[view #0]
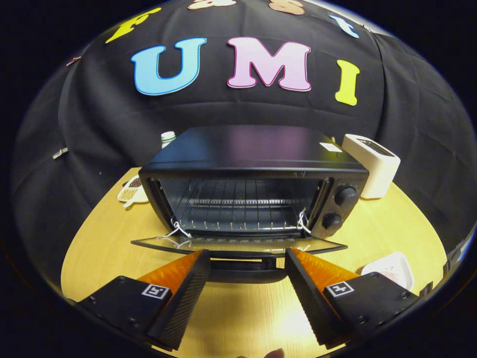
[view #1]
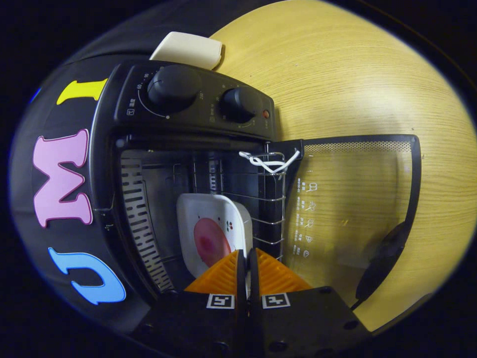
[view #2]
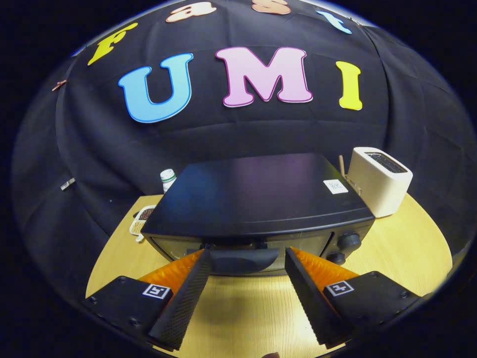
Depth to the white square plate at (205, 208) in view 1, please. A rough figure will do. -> 18 cm
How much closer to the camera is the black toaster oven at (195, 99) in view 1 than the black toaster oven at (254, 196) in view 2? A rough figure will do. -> 12 cm
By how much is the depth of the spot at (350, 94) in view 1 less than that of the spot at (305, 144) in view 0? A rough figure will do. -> 14 cm
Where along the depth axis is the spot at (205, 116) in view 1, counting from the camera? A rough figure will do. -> 11 cm
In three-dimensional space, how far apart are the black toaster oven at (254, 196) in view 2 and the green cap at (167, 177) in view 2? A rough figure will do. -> 27 cm
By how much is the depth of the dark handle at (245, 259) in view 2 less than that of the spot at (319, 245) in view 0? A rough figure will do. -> 13 cm
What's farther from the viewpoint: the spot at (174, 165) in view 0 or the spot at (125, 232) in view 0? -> the spot at (125, 232) in view 0
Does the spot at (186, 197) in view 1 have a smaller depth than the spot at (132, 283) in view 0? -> no
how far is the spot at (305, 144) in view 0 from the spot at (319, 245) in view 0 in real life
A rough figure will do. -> 23 cm
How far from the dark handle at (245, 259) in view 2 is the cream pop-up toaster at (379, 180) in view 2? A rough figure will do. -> 39 cm
